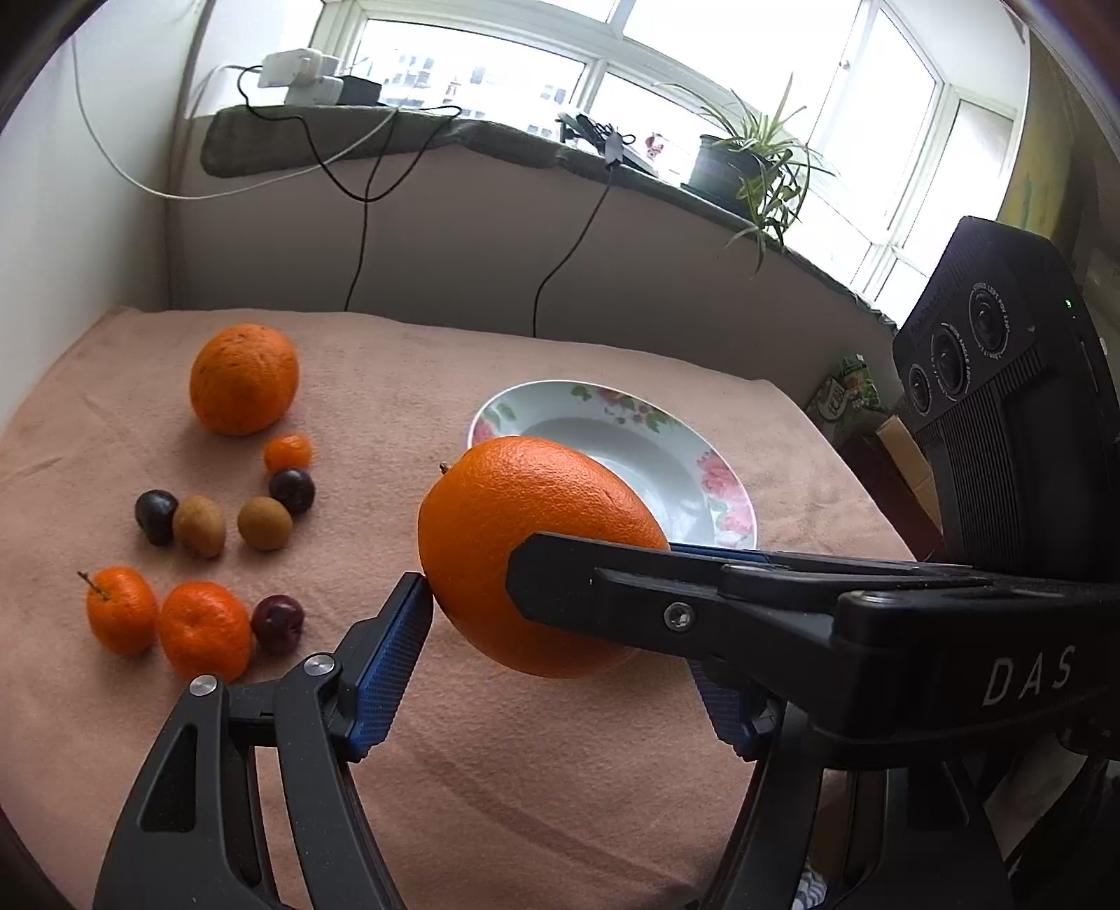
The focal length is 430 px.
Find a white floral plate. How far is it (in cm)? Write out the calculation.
Position in the image: (698, 500)
Edge pixels: (495, 395), (754, 515)
Span in the image = sqrt((754 - 495)**2 + (515 - 395)**2) = 285 px
Real span ~ 18.0 cm
Distance = focal length * real span / span in the image = 430 * 18.0 / 285 = 27.2 cm
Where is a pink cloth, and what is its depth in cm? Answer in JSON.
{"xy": [511, 791], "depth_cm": 12.8}
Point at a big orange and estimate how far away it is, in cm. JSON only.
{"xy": [246, 371], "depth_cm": 18.6}
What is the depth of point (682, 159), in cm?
103.7
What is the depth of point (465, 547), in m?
0.099
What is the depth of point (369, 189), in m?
0.366
